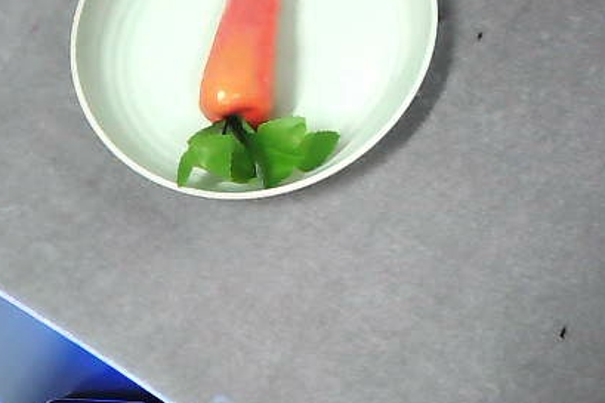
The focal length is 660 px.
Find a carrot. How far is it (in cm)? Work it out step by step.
Location: (240, 65)
Edge pixels: (218, 28), (276, 33)
Size in pixels = √((276 − 218)² + (33 − 28)²) = 58 px
Physical size ≈ 3.1 cm
Distance from the camera = focal length × physical size / size in pixels = 660 × 3.1 / 58 = 35.3 cm
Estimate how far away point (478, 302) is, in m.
0.33
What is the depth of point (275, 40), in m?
0.38
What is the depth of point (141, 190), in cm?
37.3
